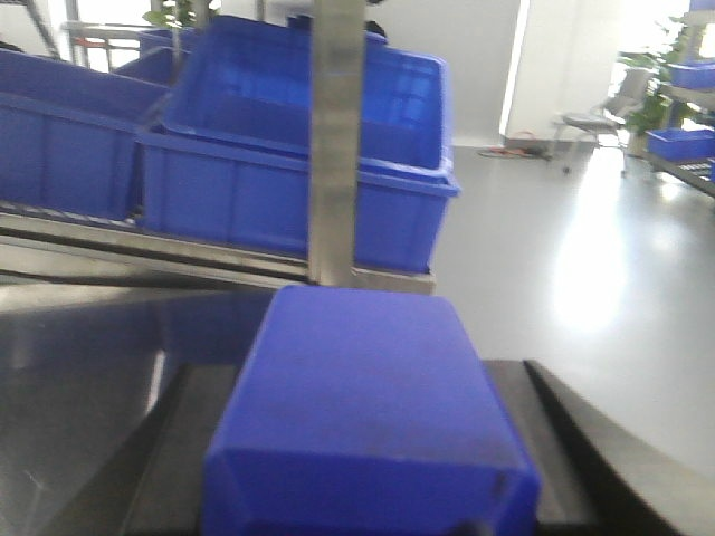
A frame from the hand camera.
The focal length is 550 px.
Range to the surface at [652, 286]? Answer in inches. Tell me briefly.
Close to 94.8 inches.
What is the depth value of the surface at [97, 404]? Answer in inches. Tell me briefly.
Close to 21.2 inches.
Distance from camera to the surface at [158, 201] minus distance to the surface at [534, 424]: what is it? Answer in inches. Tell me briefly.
About 28.1 inches.
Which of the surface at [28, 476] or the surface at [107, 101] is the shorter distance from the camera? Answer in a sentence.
The closer one is the surface at [28, 476].
